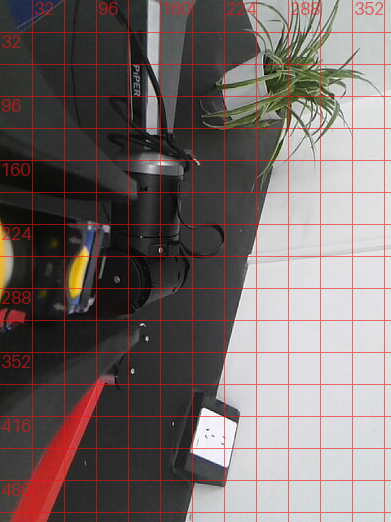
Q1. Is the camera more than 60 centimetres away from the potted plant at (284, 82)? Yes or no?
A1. Yes

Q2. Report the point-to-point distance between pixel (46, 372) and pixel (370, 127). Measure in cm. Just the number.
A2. 142.5

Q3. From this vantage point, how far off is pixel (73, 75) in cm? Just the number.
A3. 64.0

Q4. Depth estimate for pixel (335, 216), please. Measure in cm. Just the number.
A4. 112.0

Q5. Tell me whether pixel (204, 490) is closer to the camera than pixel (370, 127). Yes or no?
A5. Yes

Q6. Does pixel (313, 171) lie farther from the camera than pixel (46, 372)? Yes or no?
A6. Yes

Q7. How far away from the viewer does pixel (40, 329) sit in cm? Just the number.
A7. 10.6

